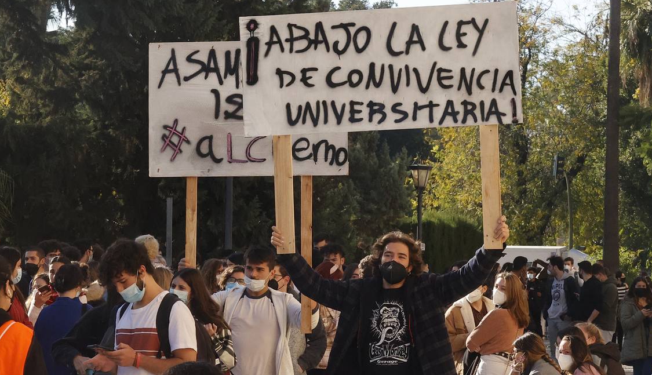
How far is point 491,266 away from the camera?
5.98 metres

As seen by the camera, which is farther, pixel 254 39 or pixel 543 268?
pixel 543 268

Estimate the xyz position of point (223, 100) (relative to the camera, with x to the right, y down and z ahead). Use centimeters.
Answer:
(-95, -80, 1045)

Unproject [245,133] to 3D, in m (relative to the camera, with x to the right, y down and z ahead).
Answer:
(-0.52, -0.35, 7.33)

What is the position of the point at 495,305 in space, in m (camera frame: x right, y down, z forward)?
(1.36, 0.95, 9.11)

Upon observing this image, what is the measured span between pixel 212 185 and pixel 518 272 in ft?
29.8

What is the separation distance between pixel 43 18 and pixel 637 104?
15048 mm

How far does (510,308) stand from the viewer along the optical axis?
8.64 m

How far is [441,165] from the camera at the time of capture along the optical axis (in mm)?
44295

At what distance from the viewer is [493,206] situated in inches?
252

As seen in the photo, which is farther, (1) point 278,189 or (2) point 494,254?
(1) point 278,189

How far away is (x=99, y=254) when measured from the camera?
1372 centimetres

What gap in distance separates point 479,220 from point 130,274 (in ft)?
119

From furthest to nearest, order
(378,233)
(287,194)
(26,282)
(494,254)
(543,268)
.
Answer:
(378,233), (543,268), (26,282), (287,194), (494,254)

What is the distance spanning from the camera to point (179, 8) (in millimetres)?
22396

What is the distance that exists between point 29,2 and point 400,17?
60.3 feet

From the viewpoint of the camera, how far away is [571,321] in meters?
17.1

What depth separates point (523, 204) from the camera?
144 feet

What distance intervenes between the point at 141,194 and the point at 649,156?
46.6ft

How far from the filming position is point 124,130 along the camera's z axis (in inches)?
925

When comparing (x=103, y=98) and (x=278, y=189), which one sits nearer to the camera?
(x=278, y=189)

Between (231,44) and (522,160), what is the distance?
3523 cm

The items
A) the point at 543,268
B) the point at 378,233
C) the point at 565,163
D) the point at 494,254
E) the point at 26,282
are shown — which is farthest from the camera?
the point at 565,163
